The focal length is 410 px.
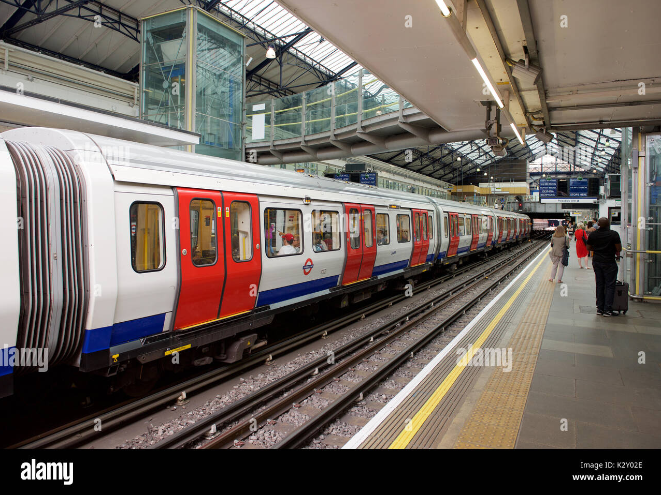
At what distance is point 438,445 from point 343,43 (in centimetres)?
507

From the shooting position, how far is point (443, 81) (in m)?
7.10

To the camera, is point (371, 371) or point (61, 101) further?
point (61, 101)

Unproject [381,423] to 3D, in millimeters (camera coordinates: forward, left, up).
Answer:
(4420, -539, -1884)

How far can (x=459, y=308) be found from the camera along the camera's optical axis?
402 inches

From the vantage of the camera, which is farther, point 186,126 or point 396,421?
point 186,126

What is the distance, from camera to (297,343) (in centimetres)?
740

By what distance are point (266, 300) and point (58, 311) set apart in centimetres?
305

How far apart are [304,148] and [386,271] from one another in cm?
1037

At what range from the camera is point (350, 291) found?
944 centimetres

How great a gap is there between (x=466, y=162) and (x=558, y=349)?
141ft

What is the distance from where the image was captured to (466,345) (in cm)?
722

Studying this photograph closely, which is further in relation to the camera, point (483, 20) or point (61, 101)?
point (61, 101)

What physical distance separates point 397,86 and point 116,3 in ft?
57.5

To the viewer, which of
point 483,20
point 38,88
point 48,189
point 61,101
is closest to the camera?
point 48,189

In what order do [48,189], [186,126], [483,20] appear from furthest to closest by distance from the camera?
[186,126]
[483,20]
[48,189]

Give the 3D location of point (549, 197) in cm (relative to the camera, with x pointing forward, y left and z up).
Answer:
(3049, -1616, 370)

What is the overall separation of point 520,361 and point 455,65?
4570 millimetres

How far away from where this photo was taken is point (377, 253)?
10.1 metres

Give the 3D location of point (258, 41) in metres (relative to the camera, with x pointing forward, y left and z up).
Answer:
(24.29, 4.23, 12.07)

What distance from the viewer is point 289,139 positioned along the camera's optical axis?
19631mm

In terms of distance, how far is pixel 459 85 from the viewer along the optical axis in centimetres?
726

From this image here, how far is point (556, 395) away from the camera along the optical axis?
482cm
